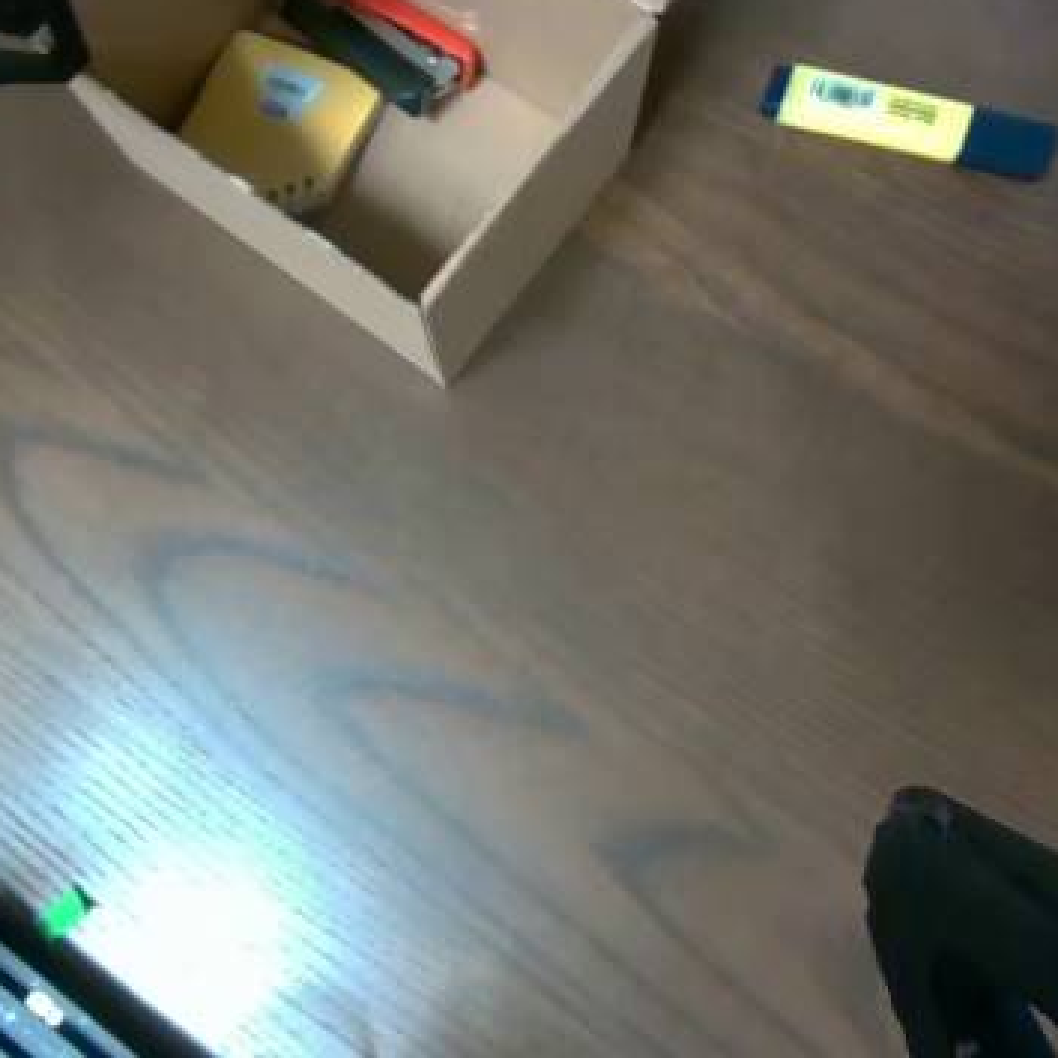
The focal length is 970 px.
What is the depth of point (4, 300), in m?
0.47
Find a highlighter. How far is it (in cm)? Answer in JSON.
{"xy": [972, 135], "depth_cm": 39.8}
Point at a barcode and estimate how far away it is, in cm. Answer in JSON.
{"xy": [838, 91], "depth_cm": 40.9}
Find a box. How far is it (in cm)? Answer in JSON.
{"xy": [419, 237], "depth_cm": 43.8}
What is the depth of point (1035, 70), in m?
0.41
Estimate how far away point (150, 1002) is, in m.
0.41
